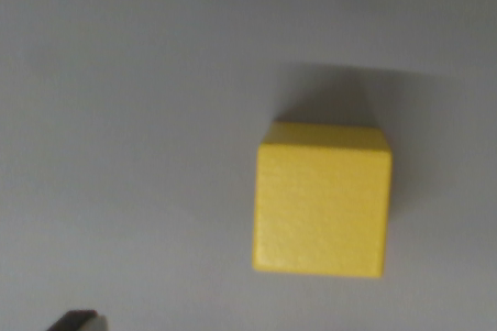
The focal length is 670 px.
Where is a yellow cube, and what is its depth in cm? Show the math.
Location: (322, 175)
Edge pixels: (317, 274), (326, 126)
Size in the image = sqrt((326 - 317)**2 + (274 - 126)**2) = 148 px
Physical size ~ 5.2 cm
Depth = focal length * physical size / size in the image = 670 * 5.2 / 148 = 23.5 cm
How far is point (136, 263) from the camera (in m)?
0.27
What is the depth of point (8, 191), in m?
0.26
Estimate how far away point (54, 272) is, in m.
0.27
